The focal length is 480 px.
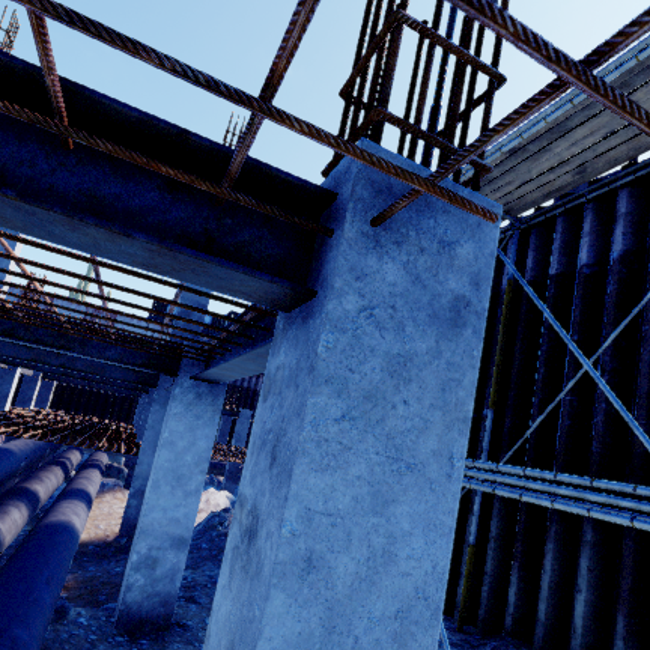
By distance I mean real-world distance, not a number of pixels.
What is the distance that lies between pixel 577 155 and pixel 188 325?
8.34 meters

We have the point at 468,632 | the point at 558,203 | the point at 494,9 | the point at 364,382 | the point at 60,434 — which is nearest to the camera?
the point at 494,9

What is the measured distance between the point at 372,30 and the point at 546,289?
18.9 feet

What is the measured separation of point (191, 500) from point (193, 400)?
1225 mm

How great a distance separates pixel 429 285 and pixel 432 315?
0.34ft

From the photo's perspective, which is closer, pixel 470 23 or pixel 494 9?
pixel 494 9

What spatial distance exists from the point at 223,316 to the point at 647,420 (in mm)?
4520

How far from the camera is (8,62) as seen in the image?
1.41 meters

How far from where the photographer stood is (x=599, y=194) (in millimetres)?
6455

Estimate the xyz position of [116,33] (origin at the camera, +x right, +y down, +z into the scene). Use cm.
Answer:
(-39, -55, 101)

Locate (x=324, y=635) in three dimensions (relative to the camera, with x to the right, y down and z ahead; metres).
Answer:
(0.00, 0.91, 1.33)

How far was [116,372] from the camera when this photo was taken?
10.7 metres

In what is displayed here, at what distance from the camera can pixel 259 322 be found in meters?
3.78

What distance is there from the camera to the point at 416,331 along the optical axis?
160 centimetres

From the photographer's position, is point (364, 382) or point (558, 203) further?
point (558, 203)

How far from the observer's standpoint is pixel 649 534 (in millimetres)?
4497

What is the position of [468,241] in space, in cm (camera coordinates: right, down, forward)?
(53, -30, 174)

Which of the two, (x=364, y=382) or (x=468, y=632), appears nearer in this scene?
(x=364, y=382)

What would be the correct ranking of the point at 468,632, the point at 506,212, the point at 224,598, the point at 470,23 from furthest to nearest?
the point at 506,212 → the point at 468,632 → the point at 470,23 → the point at 224,598

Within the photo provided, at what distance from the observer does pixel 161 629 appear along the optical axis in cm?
555

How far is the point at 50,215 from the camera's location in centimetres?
142

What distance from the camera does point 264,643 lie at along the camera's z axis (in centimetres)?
127

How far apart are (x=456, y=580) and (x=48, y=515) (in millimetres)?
6343
